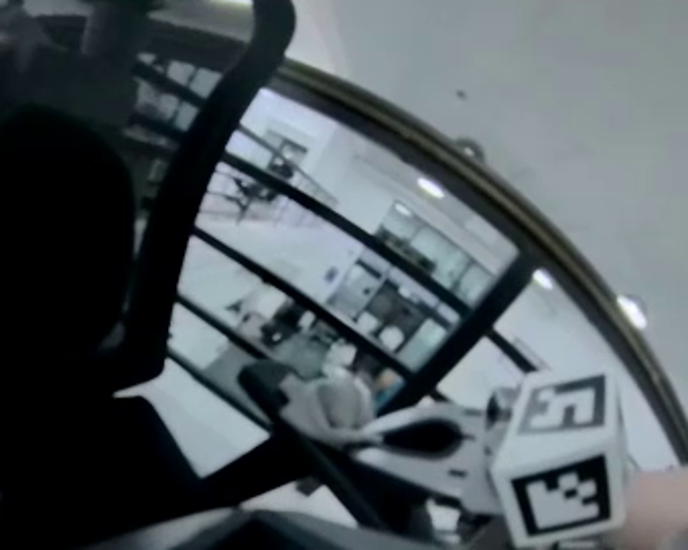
Where along the depth axis is point x=410, y=376, counting from the camera? Round it. Reply in plain English.
65 centimetres.
depth from camera for point x=429, y=384
Round it. Reply in plain English.
Looks like 65 centimetres.
Depth-wise, which is further back, point x=484, y=421 or point x=498, y=291? Reply in plain English.
I'd go with point x=498, y=291.
I'm trying to tell which is farther from the camera, point x=72, y=110 or point x=366, y=112. Reply in plain English.
It's point x=366, y=112.
Looking at this photo, what's the depth of point x=396, y=122? Round it. Reply in plain English.
It's roughly 58 centimetres from the lens.
